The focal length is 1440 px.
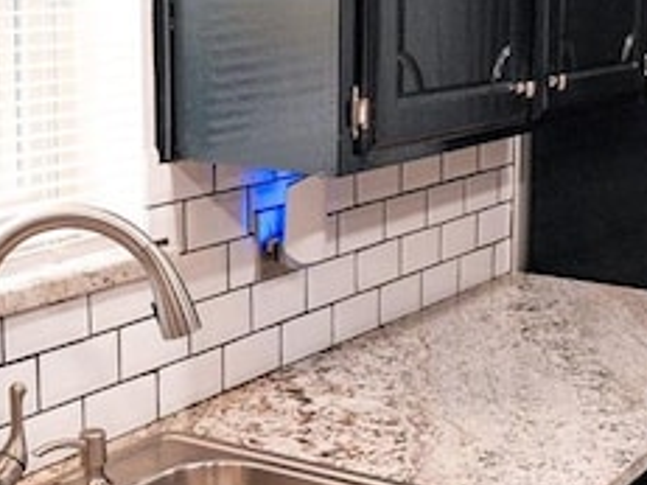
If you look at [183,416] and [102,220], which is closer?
[102,220]

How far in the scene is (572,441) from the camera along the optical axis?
2.11 metres

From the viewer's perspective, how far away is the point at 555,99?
2.47 metres

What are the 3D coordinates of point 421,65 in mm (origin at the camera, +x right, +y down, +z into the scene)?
(143, -258, 2087)

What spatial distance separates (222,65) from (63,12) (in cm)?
23

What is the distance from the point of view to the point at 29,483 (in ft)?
6.38

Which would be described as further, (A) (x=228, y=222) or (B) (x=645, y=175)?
(B) (x=645, y=175)

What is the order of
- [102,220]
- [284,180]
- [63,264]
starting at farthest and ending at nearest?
[284,180] → [63,264] → [102,220]

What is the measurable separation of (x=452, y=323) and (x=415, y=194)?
0.26m

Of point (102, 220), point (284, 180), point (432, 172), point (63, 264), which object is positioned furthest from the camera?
point (432, 172)

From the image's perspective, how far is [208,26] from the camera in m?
2.07

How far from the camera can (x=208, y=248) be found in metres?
2.27

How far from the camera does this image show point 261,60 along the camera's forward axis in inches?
79.2

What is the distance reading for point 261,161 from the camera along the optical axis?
80.9 inches

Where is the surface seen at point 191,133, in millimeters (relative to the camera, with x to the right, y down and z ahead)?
(-192, -161, 2121)

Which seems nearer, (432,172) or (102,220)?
(102,220)

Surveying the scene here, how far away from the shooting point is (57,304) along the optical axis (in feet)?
6.51

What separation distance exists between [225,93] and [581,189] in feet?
4.07

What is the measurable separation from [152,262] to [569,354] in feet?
3.77

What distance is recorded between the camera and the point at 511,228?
3170 mm

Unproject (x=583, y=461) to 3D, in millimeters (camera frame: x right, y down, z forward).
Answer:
(366, 306, 2024)

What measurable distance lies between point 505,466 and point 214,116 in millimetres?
646

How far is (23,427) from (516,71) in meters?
0.98
